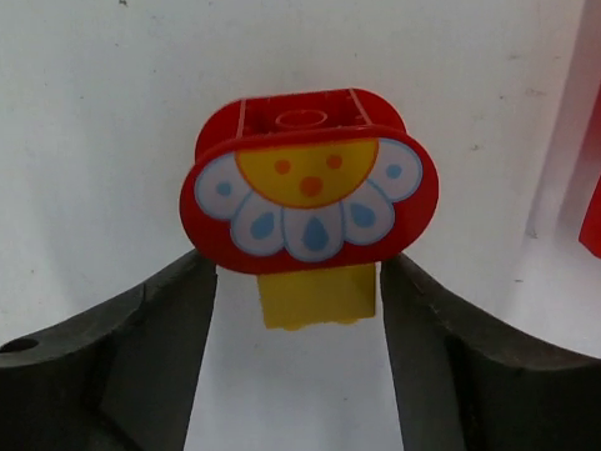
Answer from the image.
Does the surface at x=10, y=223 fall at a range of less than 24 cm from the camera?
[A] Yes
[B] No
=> [A] Yes
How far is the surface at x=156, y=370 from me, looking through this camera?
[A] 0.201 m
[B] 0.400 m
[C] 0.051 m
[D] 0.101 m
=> [D] 0.101 m
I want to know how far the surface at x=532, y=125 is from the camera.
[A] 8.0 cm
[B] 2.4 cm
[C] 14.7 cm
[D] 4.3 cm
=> [C] 14.7 cm
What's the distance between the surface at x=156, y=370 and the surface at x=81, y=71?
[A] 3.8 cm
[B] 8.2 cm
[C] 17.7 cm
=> [B] 8.2 cm
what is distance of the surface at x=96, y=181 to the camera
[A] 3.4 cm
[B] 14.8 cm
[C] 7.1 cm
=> [B] 14.8 cm
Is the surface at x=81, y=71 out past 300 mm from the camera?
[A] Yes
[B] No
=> [B] No
